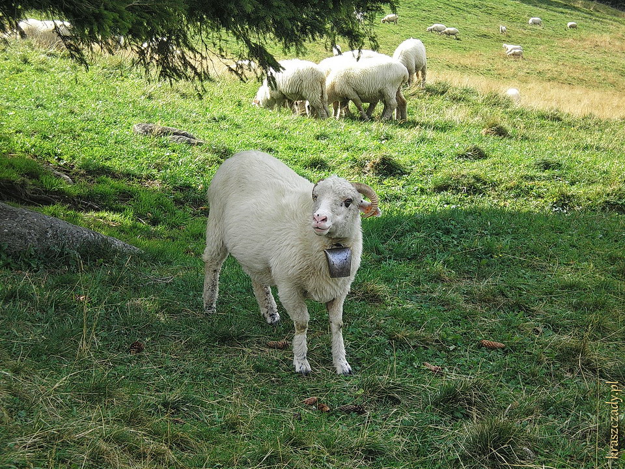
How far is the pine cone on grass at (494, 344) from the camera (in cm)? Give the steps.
Edges: (479, 342), (505, 347)
Physical size ≈ 24.2 cm
Apparent size = √((505 - 479)² + (347 - 342)²) = 26 px
Focal length ≈ 570 px
Distance from the camera = focal length · physical size / apparent size = 570 · 24.2 / 26 = 530.5 cm
